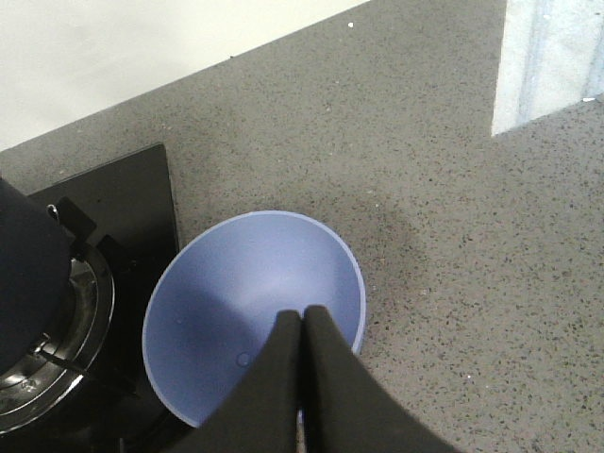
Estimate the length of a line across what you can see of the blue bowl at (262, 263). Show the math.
Real size ≈ 14.8 cm
Edge pixels: (144, 354), (353, 257)
Apparent size = √((353 - 144)² + (354 - 257)²) = 230 px
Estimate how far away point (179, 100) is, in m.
0.56
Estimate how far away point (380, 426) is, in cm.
6.6
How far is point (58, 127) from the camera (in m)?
0.58
